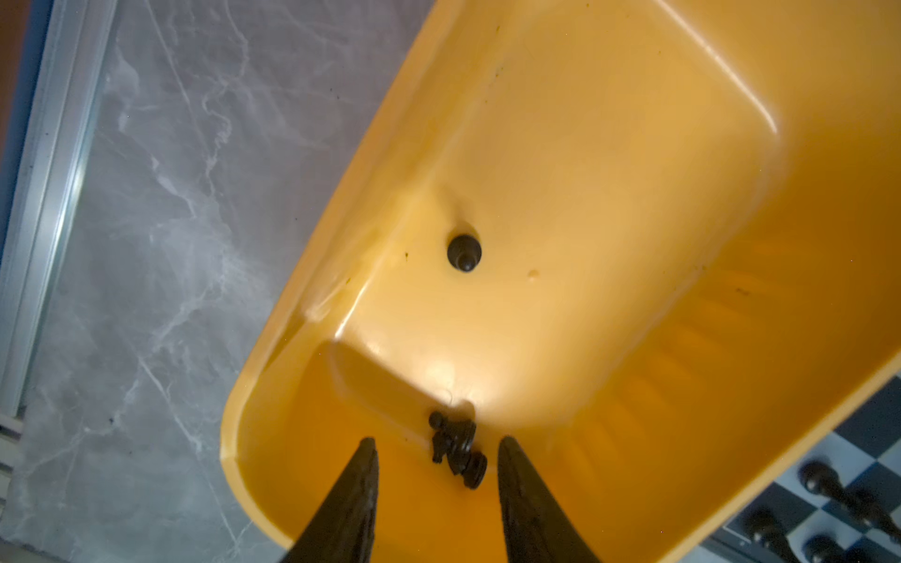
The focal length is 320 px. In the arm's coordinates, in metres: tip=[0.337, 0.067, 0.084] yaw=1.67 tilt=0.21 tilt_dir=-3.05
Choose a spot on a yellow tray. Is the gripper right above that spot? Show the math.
Yellow tray: at (658, 149)
Spot straight below the gripper: (436, 345)
Gap right in the image ≈ 0.099 m
Gap up in the image ≈ 0.088 m
Image right, in the arm's axes = (cos(yaw), sin(yaw)) = (cos(1.67), sin(1.67)) = (-0.099, 0.995)
Image up, in the arm's axes = (-sin(yaw), cos(yaw)) = (-0.995, -0.099)
Move = gap right × image right + gap up × image up = 0.099 × (-0.099, 0.995) + 0.088 × (-0.995, -0.099) = (-0.097, 0.090) m
New position = tip + move = (0.337, 0.067) + (-0.097, 0.090) = (0.240, 0.157) m
Length of the move = √((-0.097)² + 0.090²) = 0.132 m
Lined up (within 0.02 m)? 0.132 ≥ 0.02, so no
